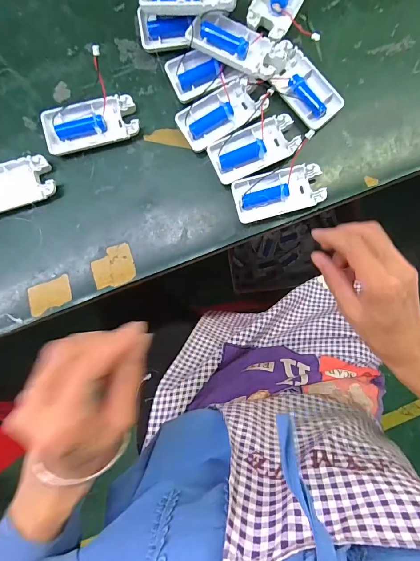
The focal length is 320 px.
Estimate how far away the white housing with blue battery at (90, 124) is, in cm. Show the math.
Edge pixels: (44, 132), (136, 110)
Real size ~ 9.8 cm
Size in the image = sqrt((136 - 44)**2 + (132 - 110)**2) = 95 px
Depth = focal length * real size / size in the image = 320 * 9.8 / 95 = 33.0 cm
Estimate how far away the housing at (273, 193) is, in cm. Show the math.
Edge pixels: (236, 210), (326, 187)
Real size ~ 9.8 cm
Size in the image = sqrt((326 - 236)**2 + (210 - 187)**2) = 93 px
Depth = focal length * real size / size in the image = 320 * 9.8 / 93 = 33.7 cm
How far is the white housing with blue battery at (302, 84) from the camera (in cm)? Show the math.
Edge pixels: (275, 46), (334, 115)
Real size ~ 9.5 cm
Size in the image = sqrt((334 - 275)**2 + (115 - 46)**2) = 91 px
Depth = focal length * real size / size in the image = 320 * 9.5 / 91 = 33.4 cm
